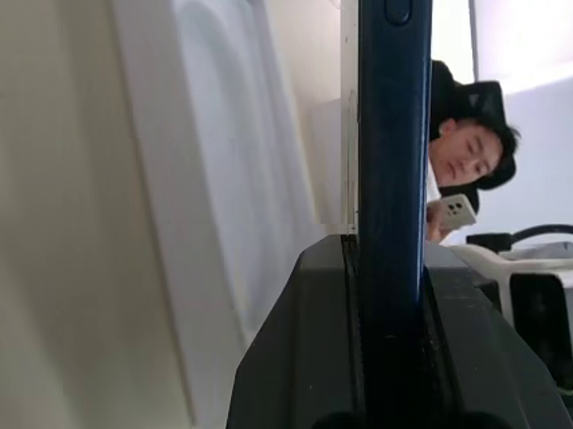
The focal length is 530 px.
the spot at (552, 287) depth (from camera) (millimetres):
187
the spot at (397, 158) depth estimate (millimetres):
70
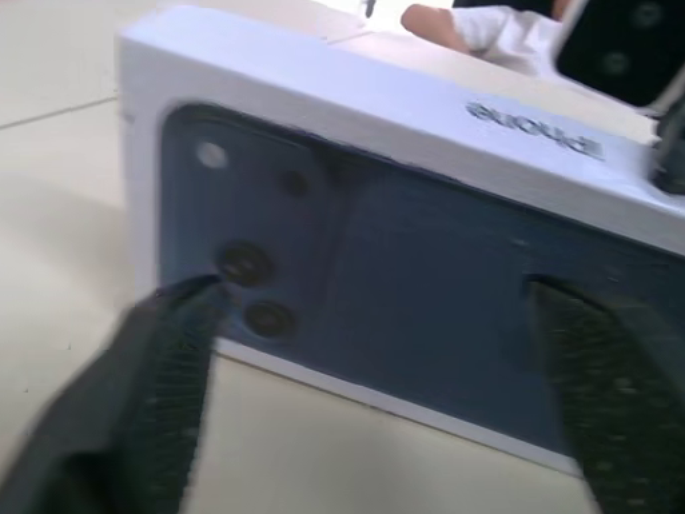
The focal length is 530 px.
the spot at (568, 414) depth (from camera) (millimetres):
85
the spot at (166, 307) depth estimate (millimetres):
80
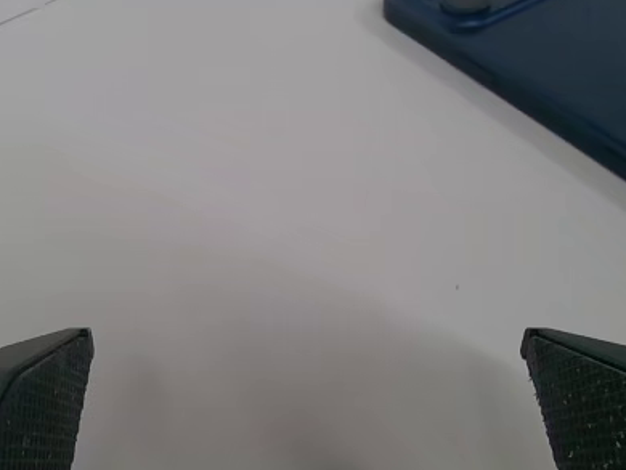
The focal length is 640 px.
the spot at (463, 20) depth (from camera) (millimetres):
212
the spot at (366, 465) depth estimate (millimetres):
118
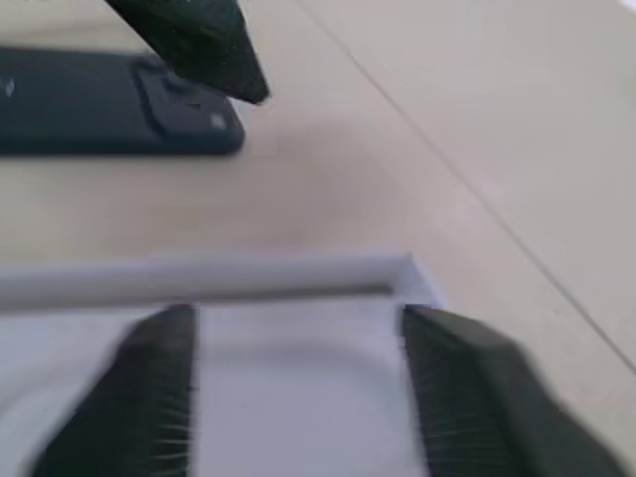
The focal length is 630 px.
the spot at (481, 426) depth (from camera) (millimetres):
70
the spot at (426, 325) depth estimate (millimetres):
89
